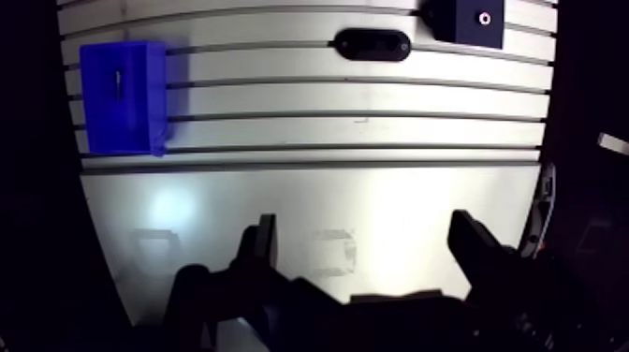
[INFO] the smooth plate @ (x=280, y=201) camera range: 552 mm
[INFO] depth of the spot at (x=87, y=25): 433 mm
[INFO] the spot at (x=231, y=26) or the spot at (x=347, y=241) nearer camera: The spot at (x=231, y=26)
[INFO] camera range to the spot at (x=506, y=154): 537 mm
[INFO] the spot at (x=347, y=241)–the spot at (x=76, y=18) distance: 566 mm
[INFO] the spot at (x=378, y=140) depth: 525 mm
